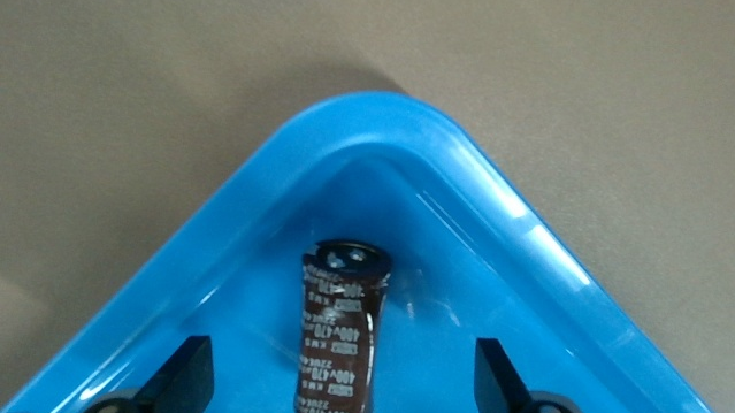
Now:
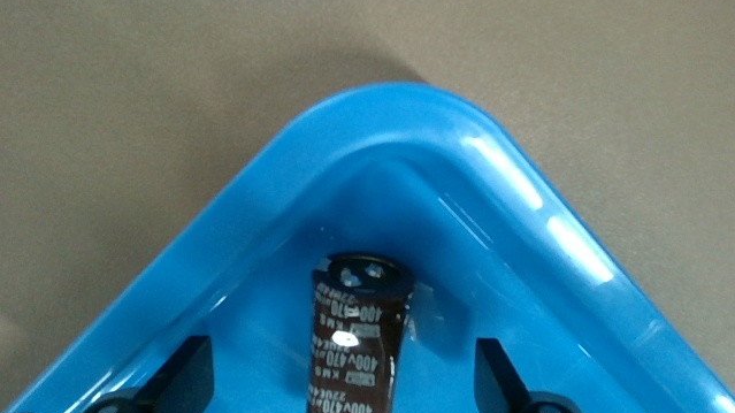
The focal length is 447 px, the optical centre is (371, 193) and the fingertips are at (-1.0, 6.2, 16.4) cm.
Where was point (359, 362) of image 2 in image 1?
[343, 334]
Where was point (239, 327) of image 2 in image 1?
[236, 307]
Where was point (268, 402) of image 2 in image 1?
[263, 376]
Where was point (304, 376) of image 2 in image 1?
[295, 351]
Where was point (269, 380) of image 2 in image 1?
[264, 356]
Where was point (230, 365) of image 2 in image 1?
[228, 341]
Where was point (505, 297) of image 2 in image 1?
[476, 281]
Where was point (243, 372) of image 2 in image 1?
[240, 348]
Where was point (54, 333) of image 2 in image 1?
[69, 314]
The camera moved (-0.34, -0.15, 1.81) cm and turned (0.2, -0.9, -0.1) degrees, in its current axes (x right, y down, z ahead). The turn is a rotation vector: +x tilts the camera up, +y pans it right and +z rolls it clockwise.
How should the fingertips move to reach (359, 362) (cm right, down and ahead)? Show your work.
In image 1: (343, 334)
Lens distortion: small
Without the rotation = (343, 334) rotated by (-0.2, 0.9, 0.1) degrees = (350, 336)
Disparity in y = 336 - 362 = -26 px
Pixels from centre = 336 - 193 = 143 px
Depth = (focal length · move down - pixels from centre · move ahead) / disparity = (447 · (-0.15) - 143 · 1.81) / (-26) = (-67.05 - 258.83) / (-26) = -325.88 / (-26) = 12.5 cm
Right of the camera = (x - centre x) · depth / focal length = (359 - 371) · 12.5 / 447 = -0.3 cm
Down from the camera = (y - centre y) · depth / focal length = (362 - 193) · 12.5 / 447 = 4.7 cm
Offset = (right, down, depth) - fingertips = (-0.3, 4.7, 12.5) - (-1.0, 6.2, 16.4) = (0.7, -1.5, -3.9) cm
Between the fingers? maybe
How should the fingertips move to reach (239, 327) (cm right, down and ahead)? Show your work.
In image 1: (236, 307)
Lens distortion: small
Without the rotation = (236, 307) rotated by (-0.2, 0.9, 0.1) degrees = (243, 308)
Disparity in y = 308 - 327 = -19 px
Pixels from centre = 308 - 193 = 115 px
Depth = (focal length · move down - pixels from centre · move ahead) / disparity = (447 · (-0.15) - 115 · 1.81) / (-19) = (-67.05 - 208.15) / (-19) = -275.2 / (-19) = 14.5 cm
Right of the camera = (x - centre x) · depth / focal length = (239 - 371) · 14.5 / 447 = -4.3 cm
Down from the camera = (y - centre y) · depth / focal length = (327 - 193) · 14.5 / 447 = 4.3 cm
Offset = (right, down, depth) - fingertips = (-4.3, 4.3, 14.5) - (-1.0, 6.2, 16.4) = (-3.3, -1.9, -1.9) cm
Between the fingers? no
